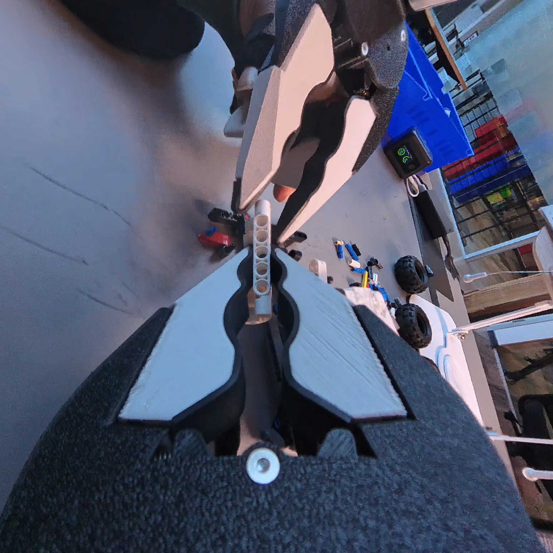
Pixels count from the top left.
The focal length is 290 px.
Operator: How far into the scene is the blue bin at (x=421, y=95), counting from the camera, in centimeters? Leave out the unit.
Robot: 49.2
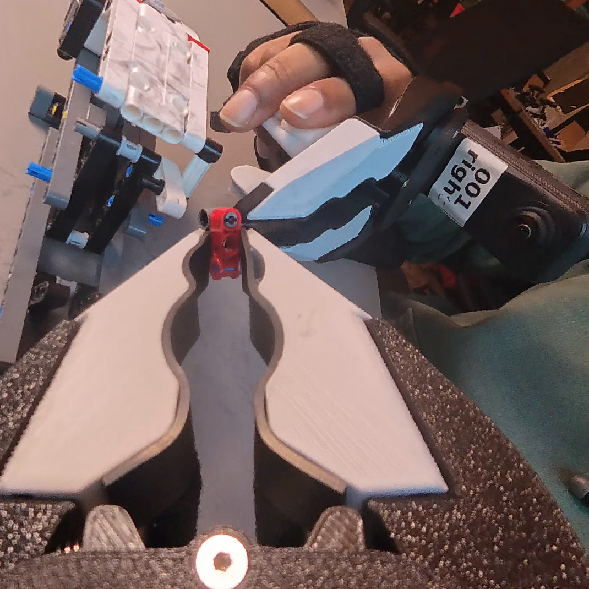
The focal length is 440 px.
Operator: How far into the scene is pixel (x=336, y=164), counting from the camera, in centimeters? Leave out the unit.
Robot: 16.3
